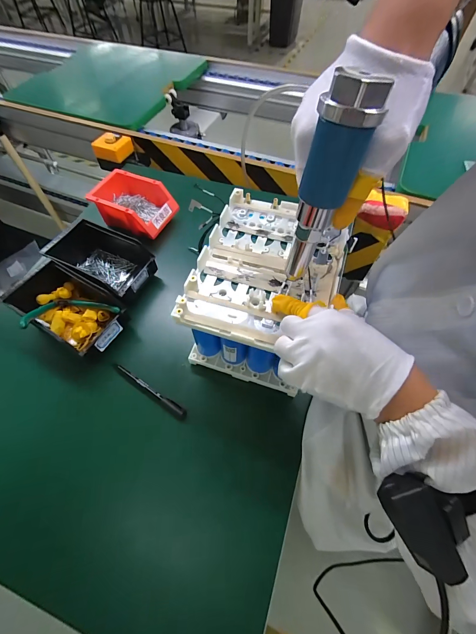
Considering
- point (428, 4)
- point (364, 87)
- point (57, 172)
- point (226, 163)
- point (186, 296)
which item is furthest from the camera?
point (57, 172)

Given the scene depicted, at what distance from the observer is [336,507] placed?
1.312 feet

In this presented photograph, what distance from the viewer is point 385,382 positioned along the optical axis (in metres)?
0.23

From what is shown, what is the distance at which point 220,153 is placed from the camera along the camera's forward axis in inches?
29.30

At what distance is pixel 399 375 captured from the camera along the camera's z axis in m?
0.23

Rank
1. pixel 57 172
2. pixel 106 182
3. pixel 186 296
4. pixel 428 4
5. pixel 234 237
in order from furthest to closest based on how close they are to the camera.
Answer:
pixel 57 172
pixel 106 182
pixel 234 237
pixel 186 296
pixel 428 4

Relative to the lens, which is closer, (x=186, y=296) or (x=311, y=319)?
(x=311, y=319)

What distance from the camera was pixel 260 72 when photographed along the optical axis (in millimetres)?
1061

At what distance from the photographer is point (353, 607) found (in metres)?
0.93

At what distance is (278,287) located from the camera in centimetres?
34.2

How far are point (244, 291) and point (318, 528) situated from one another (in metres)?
0.35

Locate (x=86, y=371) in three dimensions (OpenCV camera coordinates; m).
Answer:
(-0.264, 0.096, 0.457)

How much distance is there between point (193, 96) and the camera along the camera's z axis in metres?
1.14

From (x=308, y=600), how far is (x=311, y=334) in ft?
4.00

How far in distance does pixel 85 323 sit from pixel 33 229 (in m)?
2.00

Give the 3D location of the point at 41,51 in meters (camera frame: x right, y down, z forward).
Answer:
(-1.015, -1.360, 1.421)

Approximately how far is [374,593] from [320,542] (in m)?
1.01

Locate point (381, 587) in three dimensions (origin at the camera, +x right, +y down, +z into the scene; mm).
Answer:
(532, 1013, 1002)

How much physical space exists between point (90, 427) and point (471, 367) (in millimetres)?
505

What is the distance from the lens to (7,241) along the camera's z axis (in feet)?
5.14

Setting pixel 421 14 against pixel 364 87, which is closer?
pixel 364 87

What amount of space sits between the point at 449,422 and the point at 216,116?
4.368 feet

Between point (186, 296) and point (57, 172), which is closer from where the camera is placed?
point (186, 296)
